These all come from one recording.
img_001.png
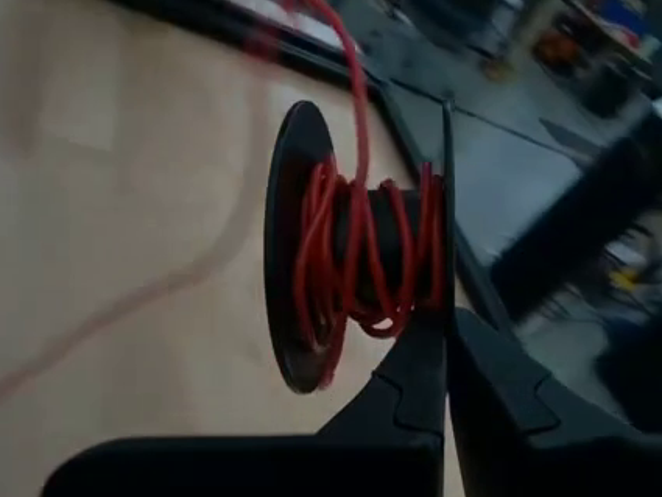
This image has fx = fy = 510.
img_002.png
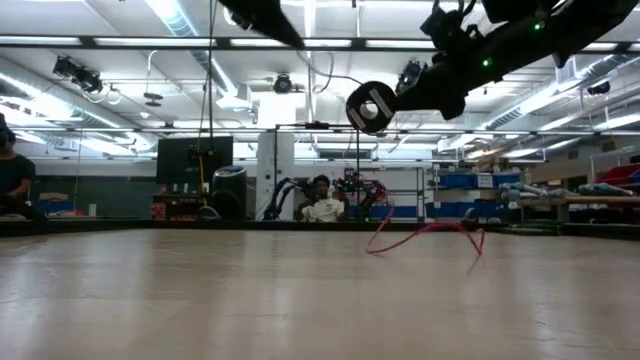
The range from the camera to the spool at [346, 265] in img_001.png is 113 millimetres.
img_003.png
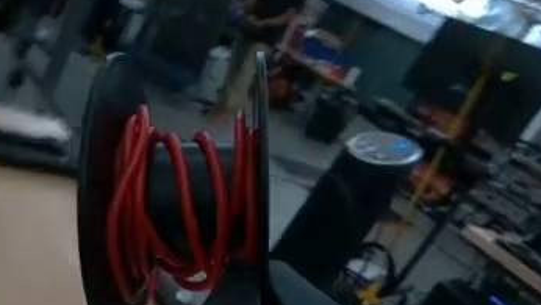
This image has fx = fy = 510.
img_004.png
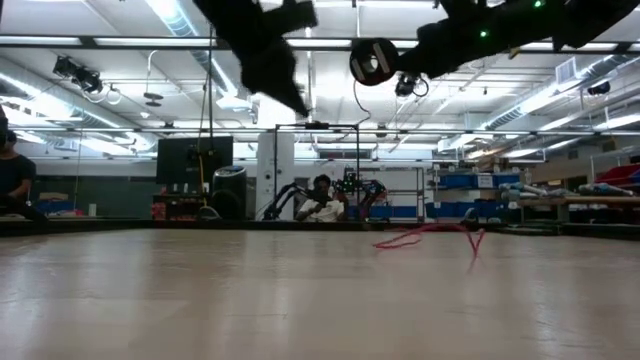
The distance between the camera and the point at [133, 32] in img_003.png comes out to 3474 millimetres.
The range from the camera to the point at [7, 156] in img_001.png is 334 millimetres.
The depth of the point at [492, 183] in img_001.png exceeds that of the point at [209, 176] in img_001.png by 2420 millimetres.
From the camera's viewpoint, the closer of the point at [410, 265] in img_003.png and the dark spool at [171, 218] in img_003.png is the dark spool at [171, 218] in img_003.png.
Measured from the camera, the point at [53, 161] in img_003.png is 651 millimetres away.
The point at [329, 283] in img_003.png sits 1011 millimetres from the camera.
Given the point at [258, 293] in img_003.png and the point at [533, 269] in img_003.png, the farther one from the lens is the point at [533, 269] in img_003.png.
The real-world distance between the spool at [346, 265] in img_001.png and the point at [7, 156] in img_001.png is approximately 304 millimetres.
